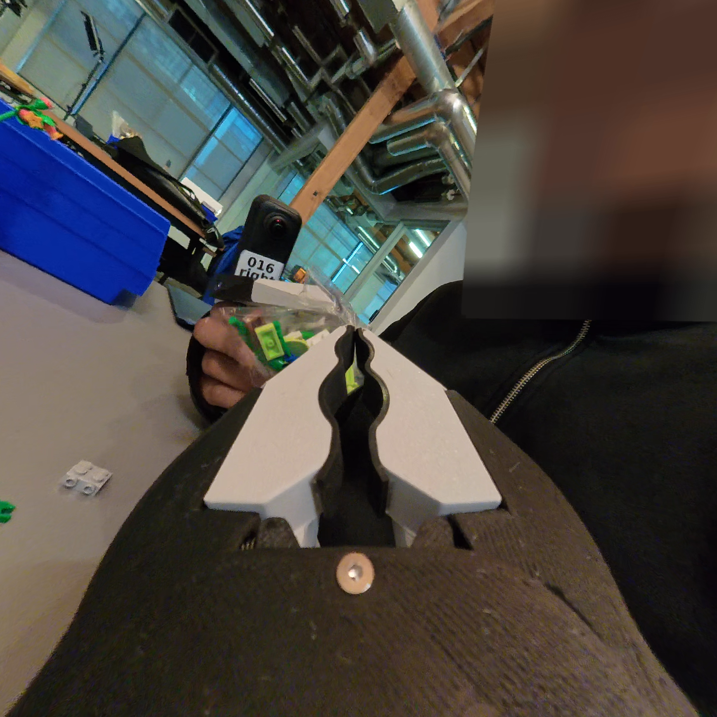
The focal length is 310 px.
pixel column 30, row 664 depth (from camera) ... 9.7 cm
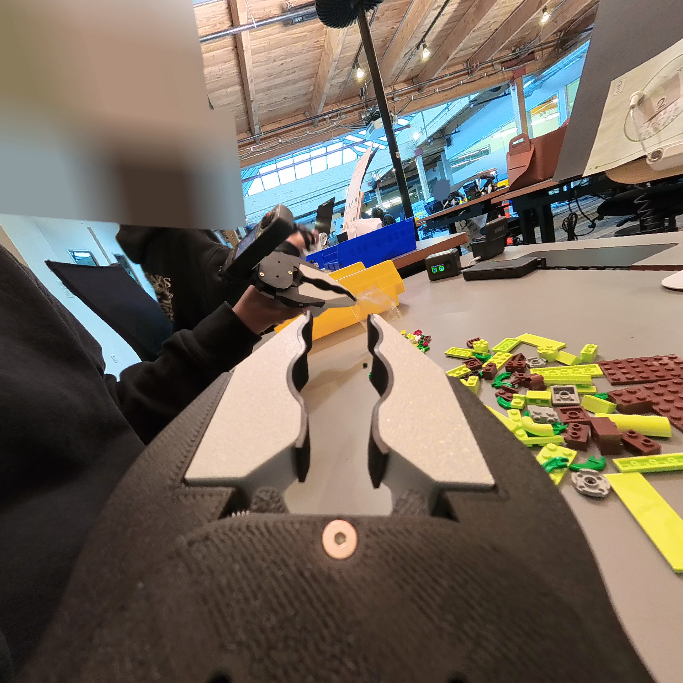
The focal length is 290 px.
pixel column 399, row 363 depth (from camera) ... 9.9 cm
